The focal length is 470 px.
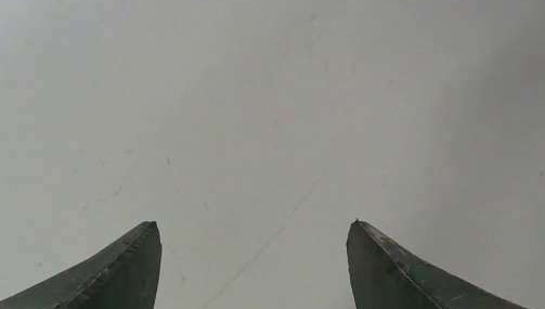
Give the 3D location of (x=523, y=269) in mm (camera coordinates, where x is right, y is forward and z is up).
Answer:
(239, 445, -110)

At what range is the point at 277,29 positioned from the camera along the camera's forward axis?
1.585ft

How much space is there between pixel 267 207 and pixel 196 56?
0.164 m

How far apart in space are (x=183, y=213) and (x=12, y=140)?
0.170 metres

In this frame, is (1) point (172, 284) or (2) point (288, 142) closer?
(1) point (172, 284)

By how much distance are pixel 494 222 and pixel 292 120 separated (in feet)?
0.720

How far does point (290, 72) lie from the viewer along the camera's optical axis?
47.2 cm

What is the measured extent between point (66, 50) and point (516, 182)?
46.1cm

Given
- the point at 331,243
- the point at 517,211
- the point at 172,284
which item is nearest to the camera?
the point at 172,284

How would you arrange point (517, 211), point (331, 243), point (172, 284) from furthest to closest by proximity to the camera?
1. point (517, 211)
2. point (331, 243)
3. point (172, 284)

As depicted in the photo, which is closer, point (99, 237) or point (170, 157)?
point (99, 237)

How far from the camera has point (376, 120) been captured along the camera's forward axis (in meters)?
0.469

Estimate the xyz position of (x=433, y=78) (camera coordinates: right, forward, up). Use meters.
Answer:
(0.166, 0.491, 0.078)

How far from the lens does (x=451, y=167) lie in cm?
46.5

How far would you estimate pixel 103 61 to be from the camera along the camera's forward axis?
0.449 m

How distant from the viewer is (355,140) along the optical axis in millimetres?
460

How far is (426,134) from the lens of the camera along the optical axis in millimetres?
472

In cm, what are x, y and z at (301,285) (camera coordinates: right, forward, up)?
(2.6, 41.4, -11.8)

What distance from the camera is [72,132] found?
1.396ft

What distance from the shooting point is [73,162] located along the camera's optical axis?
1.372 ft

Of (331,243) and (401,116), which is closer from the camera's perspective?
(331,243)

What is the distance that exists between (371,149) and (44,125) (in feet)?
1.015

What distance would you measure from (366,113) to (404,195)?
89mm
